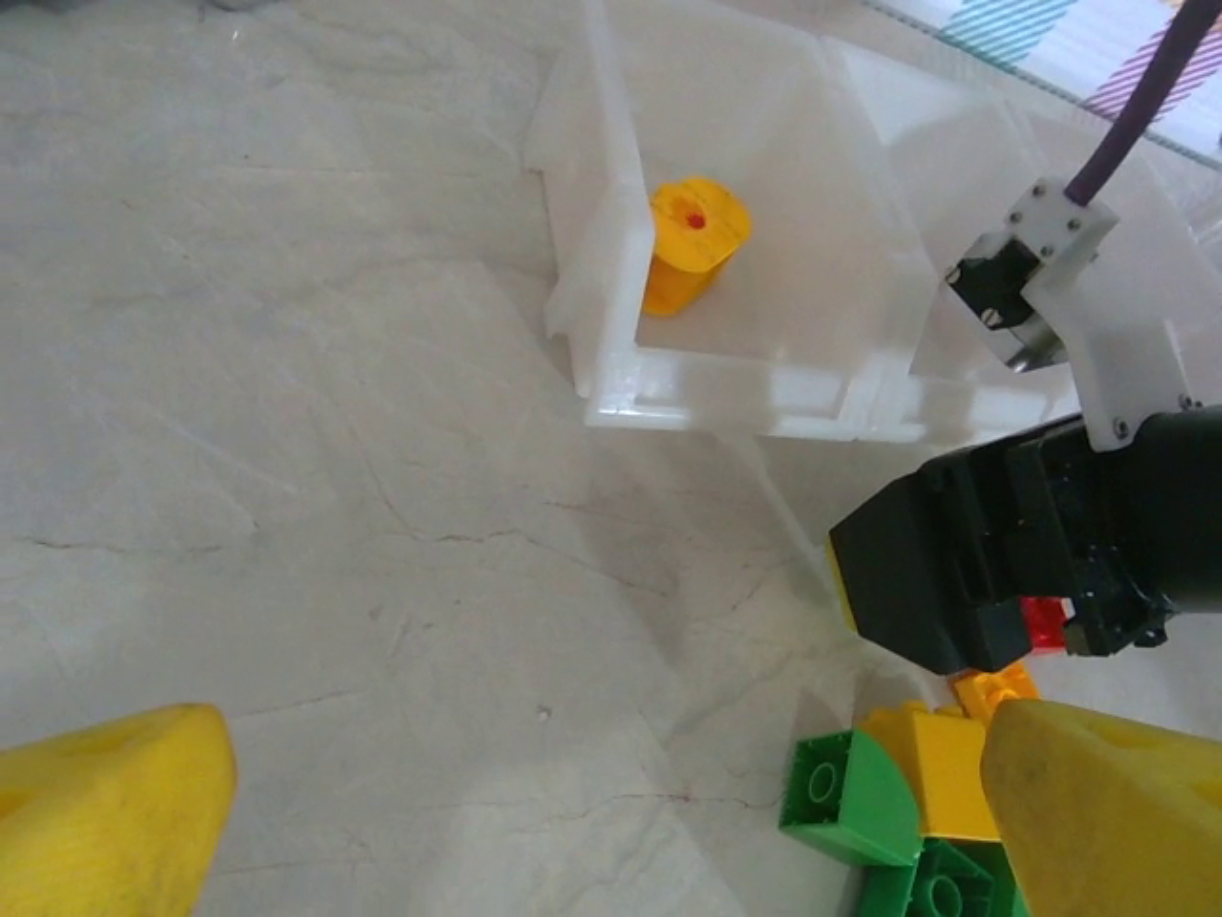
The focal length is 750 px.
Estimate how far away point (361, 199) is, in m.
0.296
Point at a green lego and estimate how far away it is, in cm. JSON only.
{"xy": [850, 807], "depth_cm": 22.5}
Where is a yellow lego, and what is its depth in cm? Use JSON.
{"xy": [936, 749], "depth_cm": 24.8}
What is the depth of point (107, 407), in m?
0.223
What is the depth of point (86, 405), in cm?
22.1
